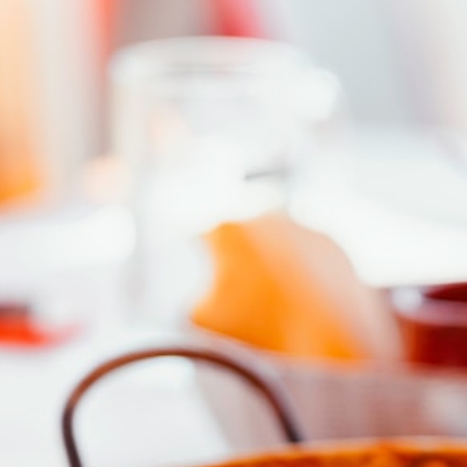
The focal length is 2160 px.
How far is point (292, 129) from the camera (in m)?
1.056
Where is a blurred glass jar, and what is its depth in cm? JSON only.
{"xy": [209, 149], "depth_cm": 104.6}
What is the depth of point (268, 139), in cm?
105.2
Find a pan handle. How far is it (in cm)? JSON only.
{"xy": [185, 353], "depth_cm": 77.1}
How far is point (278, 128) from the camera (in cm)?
105.3
